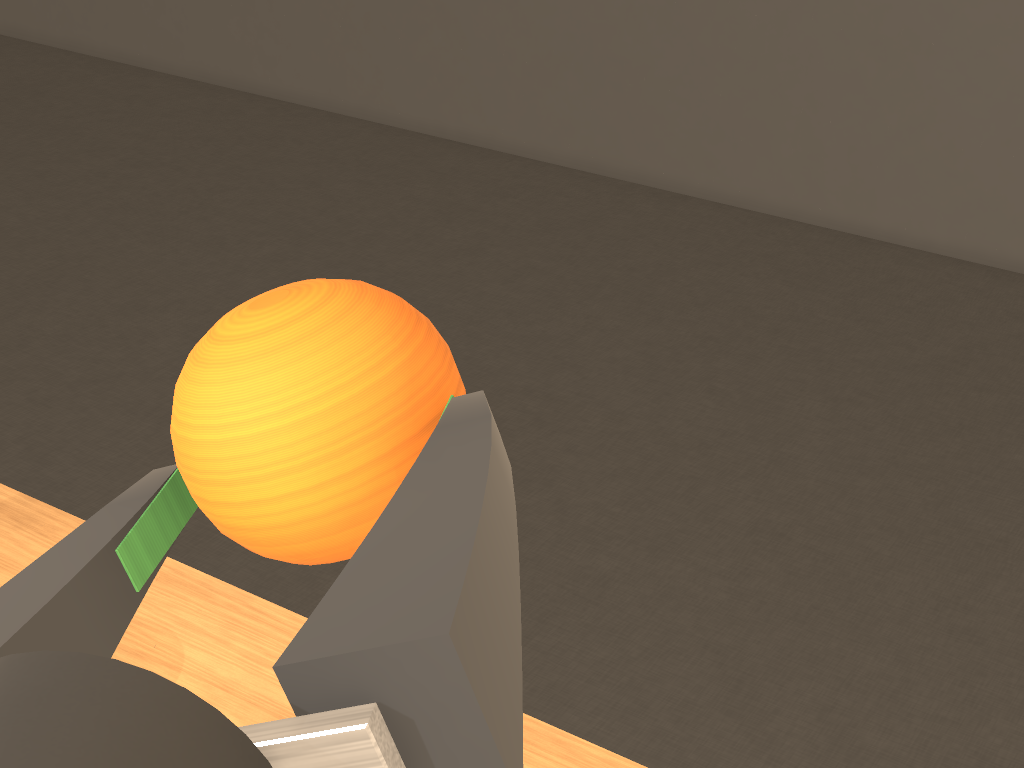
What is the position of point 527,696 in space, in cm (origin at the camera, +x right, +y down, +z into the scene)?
(2.2, 43.6, 206.4)

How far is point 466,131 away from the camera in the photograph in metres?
4.367

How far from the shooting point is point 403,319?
33.8 cm

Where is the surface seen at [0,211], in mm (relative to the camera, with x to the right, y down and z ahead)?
(-1306, -440, 3774)

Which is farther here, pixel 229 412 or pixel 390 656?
pixel 229 412

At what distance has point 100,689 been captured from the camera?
21.8 centimetres

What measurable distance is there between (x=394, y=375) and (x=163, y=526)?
67mm

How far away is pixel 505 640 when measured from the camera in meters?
0.256

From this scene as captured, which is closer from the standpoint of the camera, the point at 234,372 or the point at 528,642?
the point at 234,372

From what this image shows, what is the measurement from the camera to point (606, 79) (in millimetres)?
4023

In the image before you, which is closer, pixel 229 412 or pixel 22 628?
pixel 22 628

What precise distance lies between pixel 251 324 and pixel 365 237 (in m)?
3.364

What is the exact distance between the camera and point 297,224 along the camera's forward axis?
147.09 inches

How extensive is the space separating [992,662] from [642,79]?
2.204 meters

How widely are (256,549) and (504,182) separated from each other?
3775mm

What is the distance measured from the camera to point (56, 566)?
31.7cm

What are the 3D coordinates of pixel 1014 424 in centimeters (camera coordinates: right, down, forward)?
(96.4, 7.8, 283.6)

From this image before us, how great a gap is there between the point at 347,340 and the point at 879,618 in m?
2.048

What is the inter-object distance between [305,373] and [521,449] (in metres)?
2.388

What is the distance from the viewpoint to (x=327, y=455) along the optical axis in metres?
0.319

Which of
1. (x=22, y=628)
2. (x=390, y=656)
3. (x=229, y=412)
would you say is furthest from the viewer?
(x=229, y=412)

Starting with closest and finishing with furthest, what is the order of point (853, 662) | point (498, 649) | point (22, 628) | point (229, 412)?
point (498, 649) < point (22, 628) < point (229, 412) < point (853, 662)

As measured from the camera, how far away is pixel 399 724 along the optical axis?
231 millimetres
